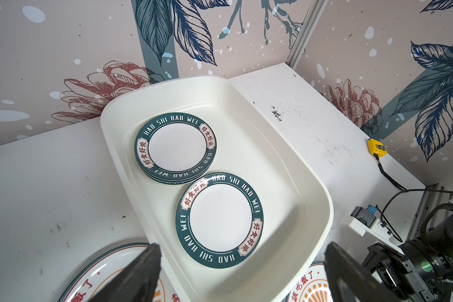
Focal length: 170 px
(1) What's the remaining forward stroke to the green-rimmed round white plate @ (175, 141)?
A. 8.0 in
B. 20.9 in
C. 12.9 in
Solution: C.
(2) Am I to the right of the green-rimmed round white plate @ (175, 141), meaning I should slide left?
A. Yes
B. No
Solution: A.
